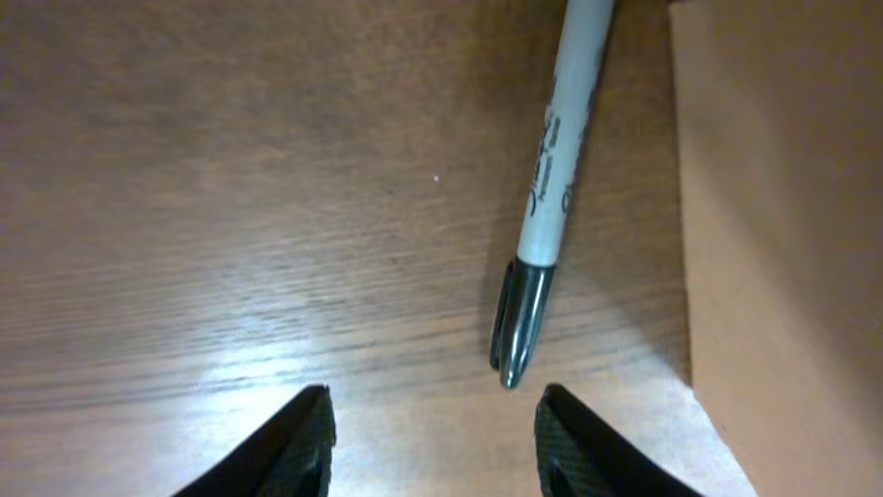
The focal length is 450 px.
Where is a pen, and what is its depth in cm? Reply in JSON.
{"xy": [519, 308], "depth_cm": 14.6}
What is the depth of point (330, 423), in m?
0.094
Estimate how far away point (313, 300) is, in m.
0.157
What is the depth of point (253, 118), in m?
0.132
